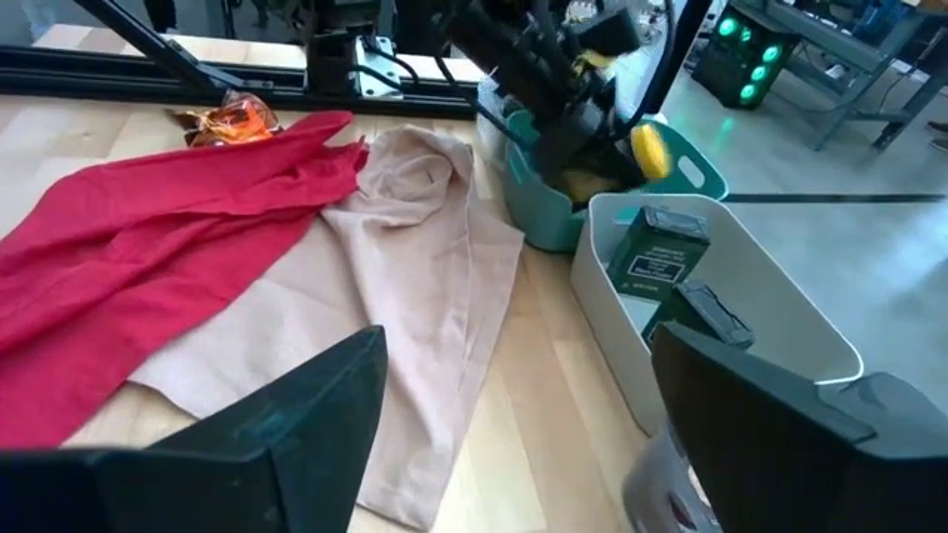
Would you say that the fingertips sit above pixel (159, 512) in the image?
Yes.
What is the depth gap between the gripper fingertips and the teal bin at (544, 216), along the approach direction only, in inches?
For the fingertips to be even with the teal bin at (544, 216), the arm must advance 12.7 in.
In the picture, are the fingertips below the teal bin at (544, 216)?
Yes.
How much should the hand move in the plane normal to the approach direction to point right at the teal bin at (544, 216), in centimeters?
The alignment correction needed for the teal bin at (544, 216) in the gripper frame is 4.9 cm right and 5.4 cm down.
